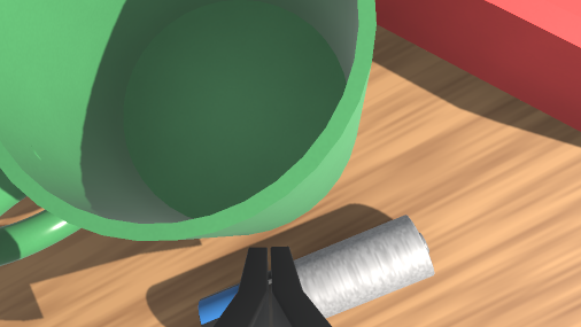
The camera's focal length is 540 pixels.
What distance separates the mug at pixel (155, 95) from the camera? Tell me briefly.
Maybe 17.3 cm.
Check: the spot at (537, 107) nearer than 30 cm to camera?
Yep
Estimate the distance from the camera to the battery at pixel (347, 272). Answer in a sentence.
The battery at pixel (347, 272) sits about 14.8 cm away.
